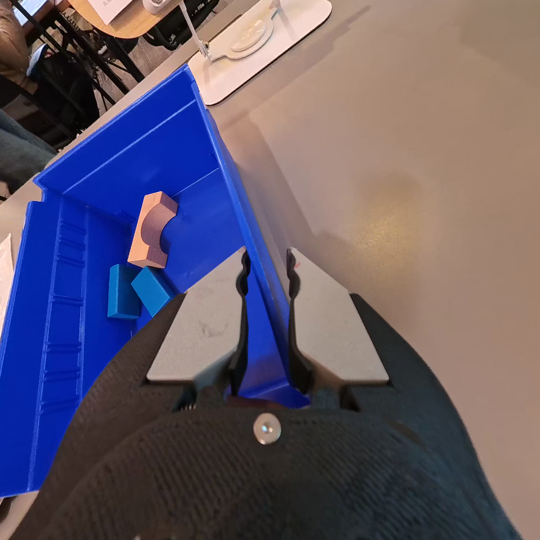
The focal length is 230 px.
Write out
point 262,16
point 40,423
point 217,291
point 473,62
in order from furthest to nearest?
1. point 262,16
2. point 473,62
3. point 40,423
4. point 217,291

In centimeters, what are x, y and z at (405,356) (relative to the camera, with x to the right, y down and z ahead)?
(4.2, 2.7, 7.0)

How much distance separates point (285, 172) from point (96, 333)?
0.867 feet

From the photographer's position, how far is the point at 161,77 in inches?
17.60

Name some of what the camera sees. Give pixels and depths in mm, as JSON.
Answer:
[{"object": "blue plastic bin", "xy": [67, 292], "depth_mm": 226}, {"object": "grey table", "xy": [409, 175], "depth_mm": 206}]

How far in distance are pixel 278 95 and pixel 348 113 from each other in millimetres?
110

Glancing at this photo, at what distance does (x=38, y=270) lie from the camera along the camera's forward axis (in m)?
0.216

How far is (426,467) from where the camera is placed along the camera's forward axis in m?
0.044

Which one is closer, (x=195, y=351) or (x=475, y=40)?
(x=195, y=351)

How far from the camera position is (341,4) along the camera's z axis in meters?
0.317

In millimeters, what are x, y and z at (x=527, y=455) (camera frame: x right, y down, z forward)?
(147, 106, 129)

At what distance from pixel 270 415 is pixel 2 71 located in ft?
6.507

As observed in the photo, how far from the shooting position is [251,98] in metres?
0.324

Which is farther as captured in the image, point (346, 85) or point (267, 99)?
point (267, 99)

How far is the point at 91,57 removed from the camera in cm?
175.7

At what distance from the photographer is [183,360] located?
6.8cm

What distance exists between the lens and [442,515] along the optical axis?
39 millimetres

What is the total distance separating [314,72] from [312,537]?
397 millimetres
